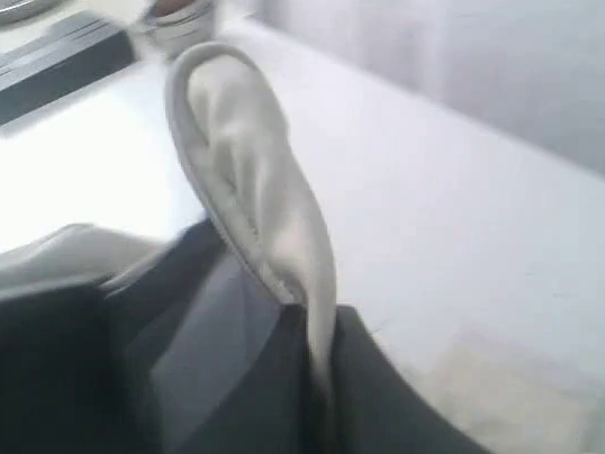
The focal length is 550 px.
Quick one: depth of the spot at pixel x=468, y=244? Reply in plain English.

Roughly 53.1 cm from the viewpoint.

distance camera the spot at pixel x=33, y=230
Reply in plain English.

66.9 cm or so.

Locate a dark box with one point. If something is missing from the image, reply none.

x=45, y=63

